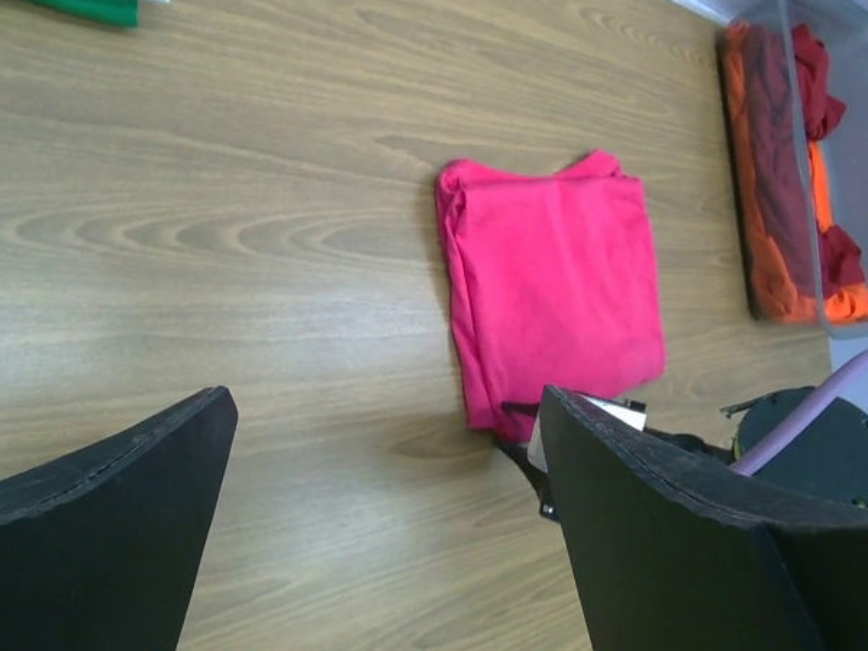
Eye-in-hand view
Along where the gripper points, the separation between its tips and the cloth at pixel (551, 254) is 10.5 in.
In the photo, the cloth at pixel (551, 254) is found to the right of the gripper.
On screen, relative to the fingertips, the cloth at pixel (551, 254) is higher.
